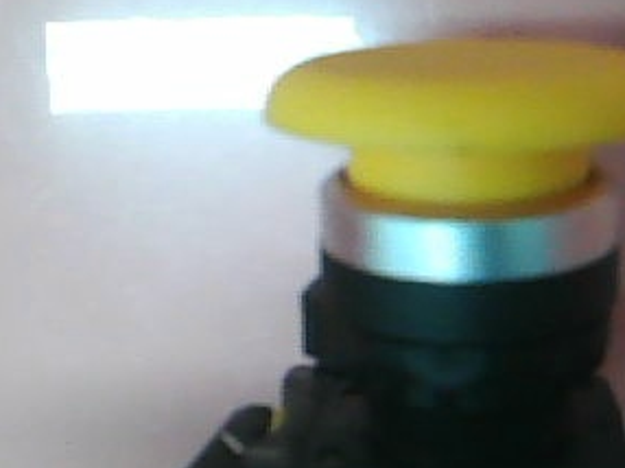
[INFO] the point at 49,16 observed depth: 5.9 inches
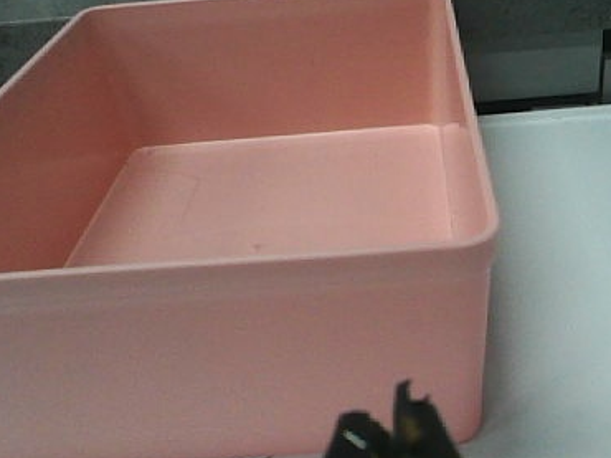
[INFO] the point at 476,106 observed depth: 23.2 inches
